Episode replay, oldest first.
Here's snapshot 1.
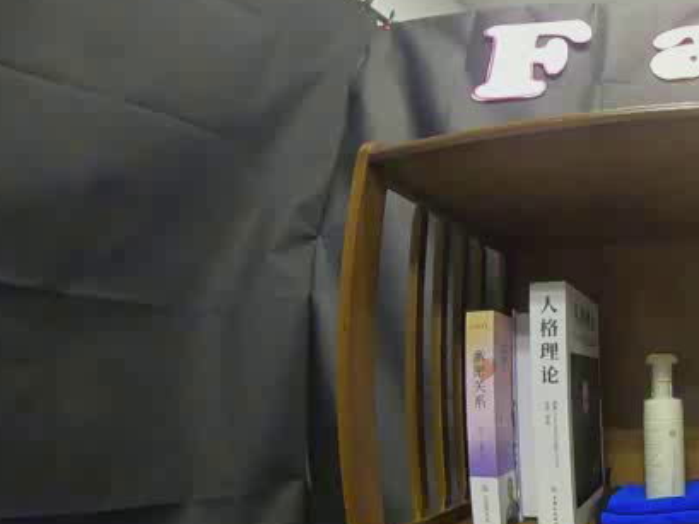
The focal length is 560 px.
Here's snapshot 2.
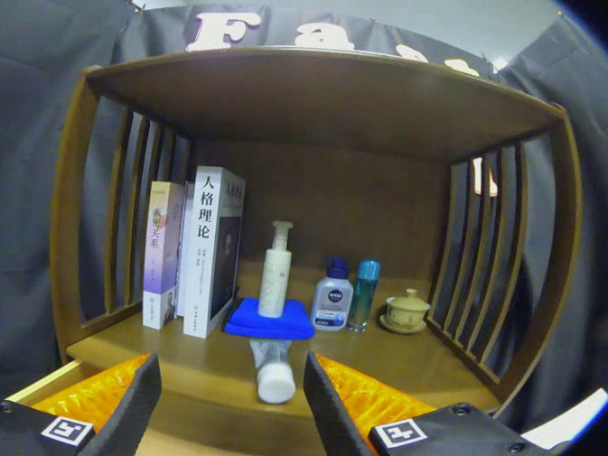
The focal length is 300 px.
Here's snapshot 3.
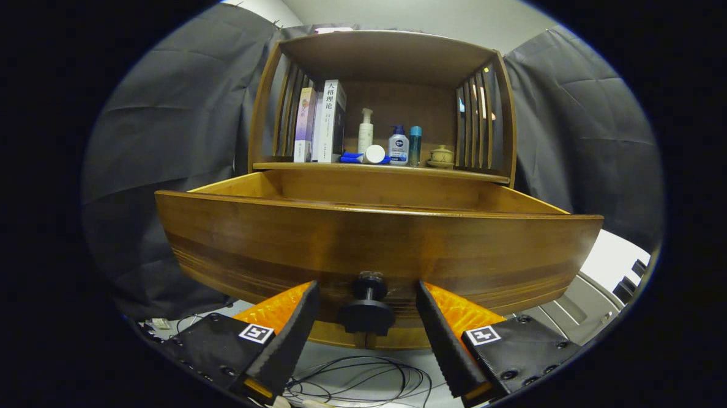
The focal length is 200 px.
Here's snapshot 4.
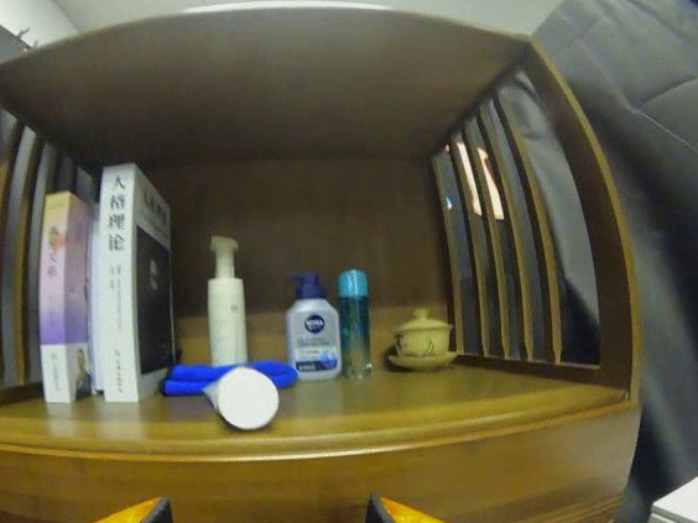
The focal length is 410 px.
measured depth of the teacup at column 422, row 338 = 46 centimetres
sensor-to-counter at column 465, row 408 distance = 25 centimetres
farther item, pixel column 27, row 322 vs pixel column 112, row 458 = pixel column 27, row 322
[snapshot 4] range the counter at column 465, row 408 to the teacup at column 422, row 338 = 21 centimetres
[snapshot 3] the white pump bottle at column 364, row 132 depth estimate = 55 centimetres
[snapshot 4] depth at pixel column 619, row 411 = 23 centimetres
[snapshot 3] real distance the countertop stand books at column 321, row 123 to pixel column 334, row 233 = 43 centimetres
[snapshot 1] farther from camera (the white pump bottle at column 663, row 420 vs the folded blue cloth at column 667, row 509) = the white pump bottle
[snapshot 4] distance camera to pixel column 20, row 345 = 30 centimetres
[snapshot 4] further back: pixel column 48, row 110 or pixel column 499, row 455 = pixel column 48, row 110
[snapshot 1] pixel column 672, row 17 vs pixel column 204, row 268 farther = pixel column 672, row 17
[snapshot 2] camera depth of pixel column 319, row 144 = 55 centimetres
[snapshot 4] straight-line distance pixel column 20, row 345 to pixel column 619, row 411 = 54 centimetres
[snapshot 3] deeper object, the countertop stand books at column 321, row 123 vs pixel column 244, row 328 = the countertop stand books at column 321, row 123
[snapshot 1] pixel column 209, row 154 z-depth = 108 centimetres
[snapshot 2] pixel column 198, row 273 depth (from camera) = 36 centimetres
